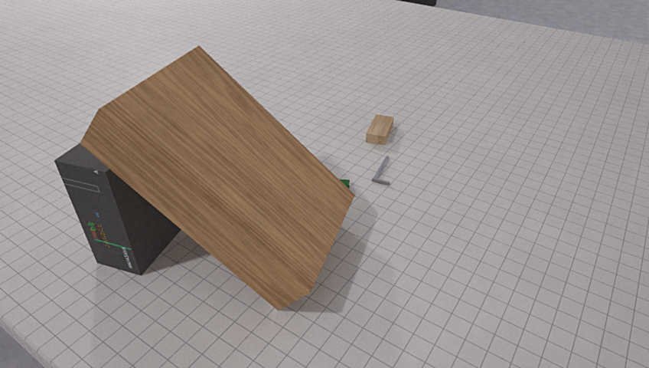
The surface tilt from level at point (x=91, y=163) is 0°.
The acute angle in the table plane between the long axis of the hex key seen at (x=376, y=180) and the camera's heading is 23°.
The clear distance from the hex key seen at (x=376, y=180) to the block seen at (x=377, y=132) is 2.9 cm.
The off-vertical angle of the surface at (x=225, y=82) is 49°.
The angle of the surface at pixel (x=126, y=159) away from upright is 0°.
